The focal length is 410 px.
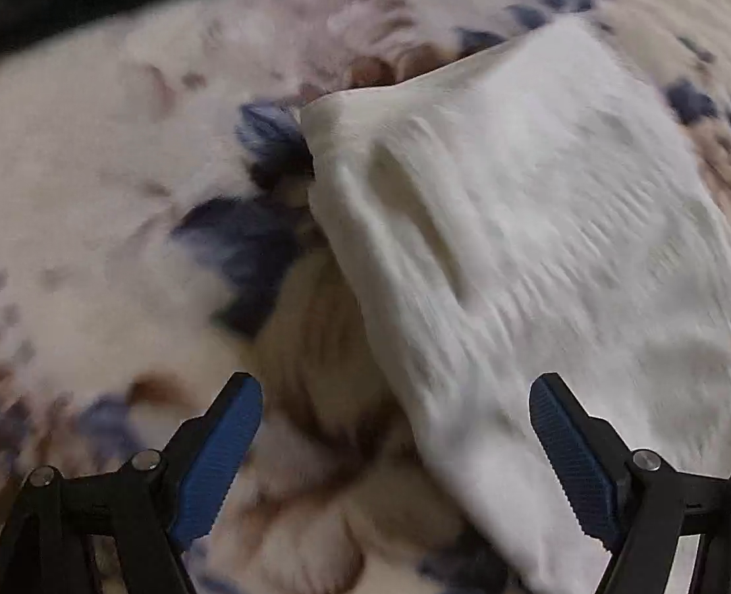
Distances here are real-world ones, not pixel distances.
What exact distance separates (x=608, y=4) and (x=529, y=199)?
0.160m

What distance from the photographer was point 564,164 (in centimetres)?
15.0

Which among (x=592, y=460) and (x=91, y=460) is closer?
(x=592, y=460)

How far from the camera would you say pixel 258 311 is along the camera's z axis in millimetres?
162

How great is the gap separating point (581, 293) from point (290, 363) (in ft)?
0.391

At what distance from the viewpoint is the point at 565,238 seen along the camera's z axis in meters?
0.145

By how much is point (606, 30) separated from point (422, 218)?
174 millimetres

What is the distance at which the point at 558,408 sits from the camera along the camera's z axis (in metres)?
0.092

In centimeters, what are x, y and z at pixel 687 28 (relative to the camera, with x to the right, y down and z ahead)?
(22.5, -18.5, 16.5)

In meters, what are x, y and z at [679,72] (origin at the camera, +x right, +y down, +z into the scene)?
(0.196, -0.138, 0.165)

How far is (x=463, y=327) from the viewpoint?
0.129 m

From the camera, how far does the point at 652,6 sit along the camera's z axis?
0.162 m

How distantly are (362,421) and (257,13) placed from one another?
22.4cm

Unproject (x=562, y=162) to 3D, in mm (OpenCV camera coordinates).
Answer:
(84, -57, 150)

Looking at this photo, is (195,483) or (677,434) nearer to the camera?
(195,483)

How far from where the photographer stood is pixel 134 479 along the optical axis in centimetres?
6.3

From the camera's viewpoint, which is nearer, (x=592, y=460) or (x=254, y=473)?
(x=592, y=460)

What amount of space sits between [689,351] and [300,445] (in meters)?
0.182

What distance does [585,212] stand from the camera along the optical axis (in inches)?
5.79

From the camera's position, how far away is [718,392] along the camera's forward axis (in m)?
0.143

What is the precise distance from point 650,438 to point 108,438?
25.4 cm
